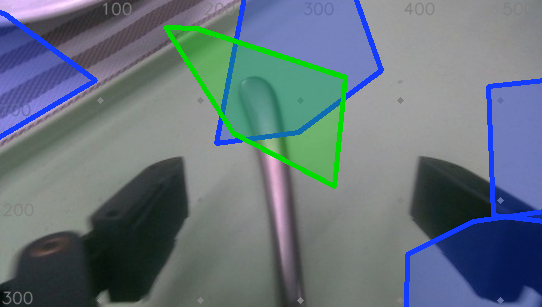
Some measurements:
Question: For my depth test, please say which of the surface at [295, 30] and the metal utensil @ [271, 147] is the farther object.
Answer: Looks like the surface at [295, 30].

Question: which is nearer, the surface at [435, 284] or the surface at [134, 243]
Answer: The surface at [134, 243] is closer to the camera.

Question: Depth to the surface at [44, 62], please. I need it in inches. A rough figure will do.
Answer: Depth: 6 inches.

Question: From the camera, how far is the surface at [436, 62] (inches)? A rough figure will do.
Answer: Around 7 inches.

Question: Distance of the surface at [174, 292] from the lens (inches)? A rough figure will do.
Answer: About 4 inches from the camera.

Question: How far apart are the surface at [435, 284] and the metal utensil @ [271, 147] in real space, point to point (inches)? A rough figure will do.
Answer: Close to 4 inches.

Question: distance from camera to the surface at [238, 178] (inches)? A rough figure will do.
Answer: Estimated at 5 inches.

